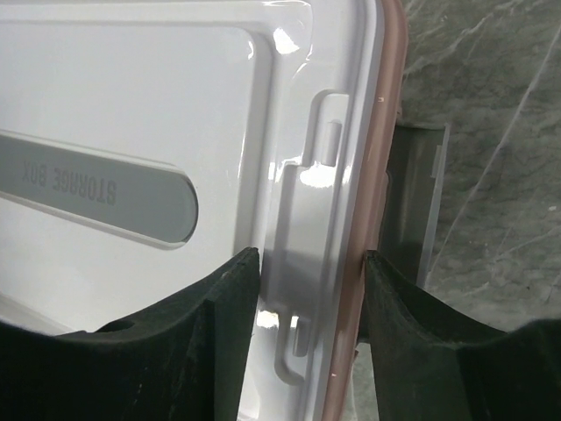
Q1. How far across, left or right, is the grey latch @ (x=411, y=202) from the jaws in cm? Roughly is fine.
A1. 4 cm right.

